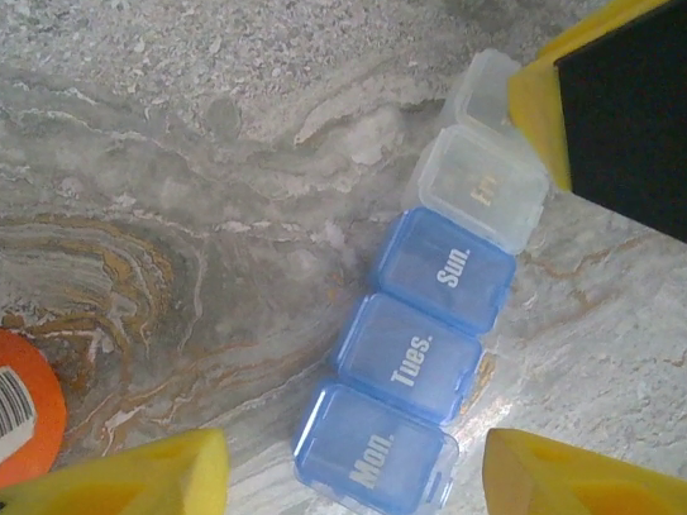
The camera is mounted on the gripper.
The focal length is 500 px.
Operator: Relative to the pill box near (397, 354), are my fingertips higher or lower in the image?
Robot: The fingertips are lower in the image.
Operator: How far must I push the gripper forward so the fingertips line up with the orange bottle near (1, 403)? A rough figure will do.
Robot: About 0.01 meters, forward only.
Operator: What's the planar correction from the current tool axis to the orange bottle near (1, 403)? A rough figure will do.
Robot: Approximately 0.07 meters to the left and 0.00 meters up.
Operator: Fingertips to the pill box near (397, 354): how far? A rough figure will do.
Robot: About 0.05 meters straight-line.
